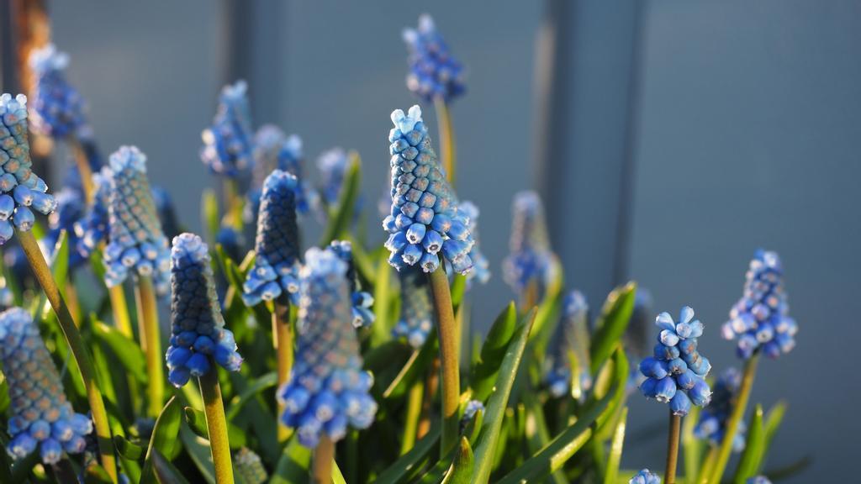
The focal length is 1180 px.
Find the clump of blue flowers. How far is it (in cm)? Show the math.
Location: (326, 356)
Edges: (324, 249), (331, 439)
Size in the image = sqrt((331 - 324)^2 + (439 - 249)^2) = 190 px
Physical size: about 3.9 cm
Distance from the camera = focal length * physical size / size in the image = 1180 * 3.9 / 190 = 24.2 cm
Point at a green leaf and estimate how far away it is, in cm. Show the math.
Location: (500, 400)
Edges: (476, 482), (533, 308)
Size in the image = sqrt((533 - 476)^2 + (482 - 308)^2) = 183 px
Physical size: about 5.0 cm
Distance from the camera = focal length * physical size / size in the image = 1180 * 5.0 / 183 = 32.2 cm
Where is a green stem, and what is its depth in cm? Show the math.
Location: (73, 346)
Edges: (29, 231), (116, 477)
Size in the image = sqrt((116 - 29)^2 + (477 - 231)^2) = 261 px
Physical size: about 6.7 cm
Distance from the camera = focal length * physical size / size in the image = 1180 * 6.7 / 261 = 30.3 cm
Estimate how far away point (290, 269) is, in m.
0.33
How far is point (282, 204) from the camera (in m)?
0.32
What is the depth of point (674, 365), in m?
0.30
